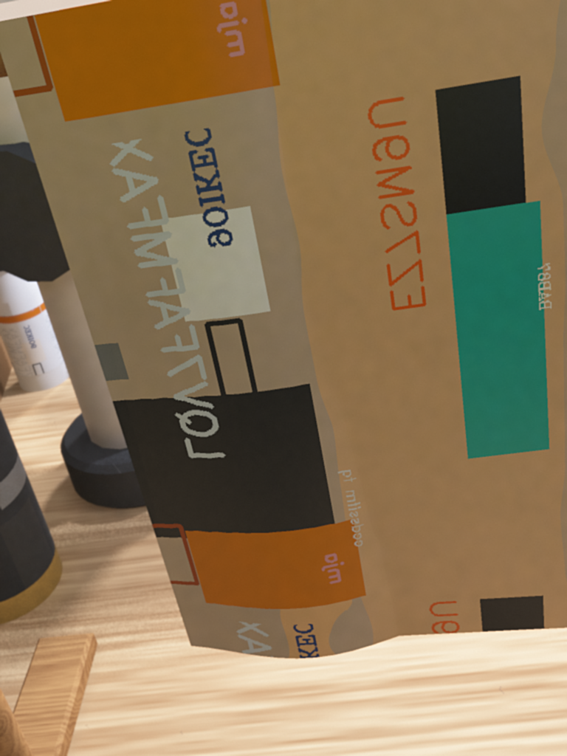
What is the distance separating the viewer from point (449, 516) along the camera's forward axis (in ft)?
0.956

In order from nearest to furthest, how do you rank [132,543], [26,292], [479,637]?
[479,637] < [132,543] < [26,292]

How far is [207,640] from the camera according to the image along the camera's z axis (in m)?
0.331

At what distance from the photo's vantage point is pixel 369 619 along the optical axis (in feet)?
1.033

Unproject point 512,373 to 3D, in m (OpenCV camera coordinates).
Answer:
(0.068, -0.001, 0.264)

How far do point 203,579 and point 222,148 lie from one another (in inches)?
6.05

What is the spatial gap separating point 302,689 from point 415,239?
0.257 m

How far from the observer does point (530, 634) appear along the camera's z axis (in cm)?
42.5

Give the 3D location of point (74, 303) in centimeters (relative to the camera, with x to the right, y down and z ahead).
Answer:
(-12.0, -4.3, 50.9)

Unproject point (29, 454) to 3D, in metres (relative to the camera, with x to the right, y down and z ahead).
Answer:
(-0.183, 0.055, 0.641)

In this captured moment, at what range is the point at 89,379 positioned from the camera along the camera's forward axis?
53.7cm

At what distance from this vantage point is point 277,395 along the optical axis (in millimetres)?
270

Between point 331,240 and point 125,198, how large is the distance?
0.058 meters

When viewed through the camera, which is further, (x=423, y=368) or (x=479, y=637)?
(x=479, y=637)

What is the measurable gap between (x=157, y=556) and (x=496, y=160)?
354 millimetres

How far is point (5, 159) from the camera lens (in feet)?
1.493

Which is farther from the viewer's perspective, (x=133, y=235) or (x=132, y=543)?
(x=132, y=543)

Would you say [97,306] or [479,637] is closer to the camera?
[97,306]

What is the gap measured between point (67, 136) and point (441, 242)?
0.105m

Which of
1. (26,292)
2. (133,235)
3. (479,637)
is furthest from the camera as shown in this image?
(26,292)

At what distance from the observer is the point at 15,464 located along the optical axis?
1.568 feet

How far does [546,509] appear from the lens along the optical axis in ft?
0.941

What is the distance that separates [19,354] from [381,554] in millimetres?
475
